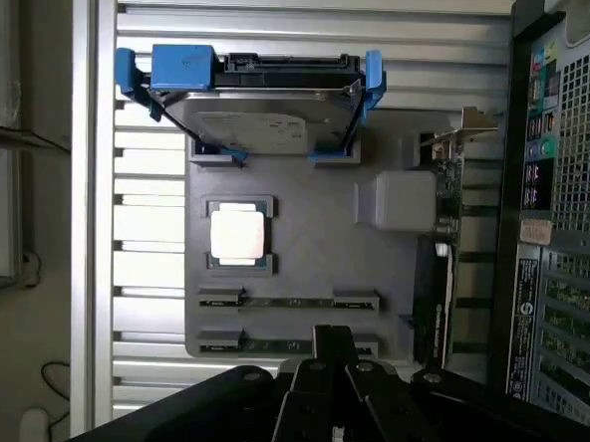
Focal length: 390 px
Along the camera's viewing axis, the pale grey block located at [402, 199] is 184 millimeters out.
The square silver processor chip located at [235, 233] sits 313 millimeters from the camera.
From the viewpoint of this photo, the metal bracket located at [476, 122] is 201 millimeters away.
